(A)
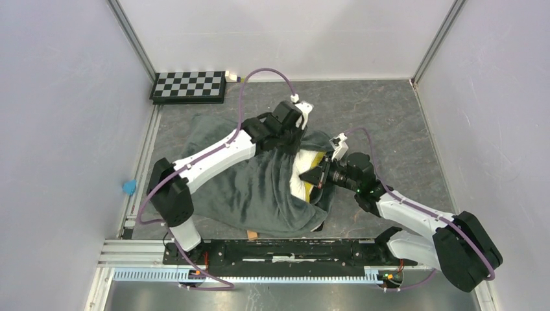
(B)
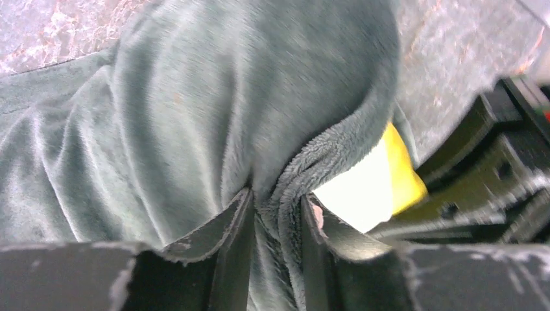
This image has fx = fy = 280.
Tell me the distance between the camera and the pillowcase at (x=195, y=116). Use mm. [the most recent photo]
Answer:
150 mm
